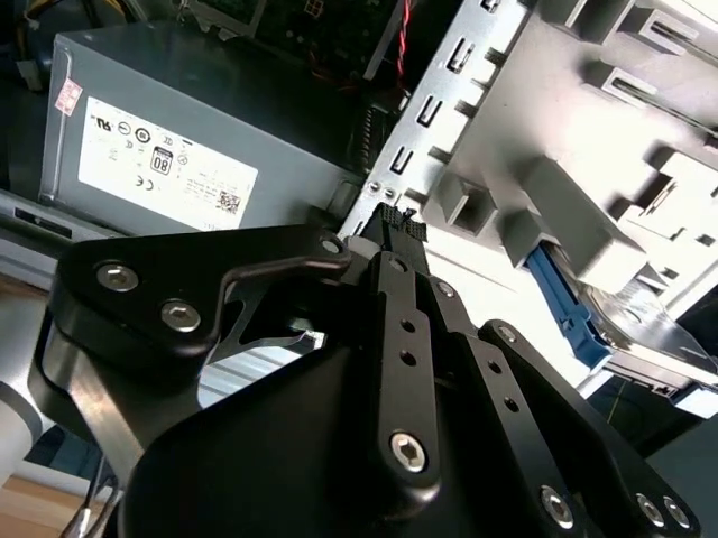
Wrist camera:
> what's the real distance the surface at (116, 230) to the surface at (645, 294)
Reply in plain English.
A straight line from the surface at (116, 230) to the surface at (645, 294) would be 35.9 centimetres long.
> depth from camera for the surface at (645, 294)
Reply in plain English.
The z-distance from the camera to the surface at (645, 294) is 33.3 centimetres.
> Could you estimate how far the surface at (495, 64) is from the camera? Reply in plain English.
The depth of the surface at (495, 64) is 31.7 centimetres.
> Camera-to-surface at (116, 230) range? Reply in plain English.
The camera is separated from the surface at (116, 230) by 22.1 centimetres.
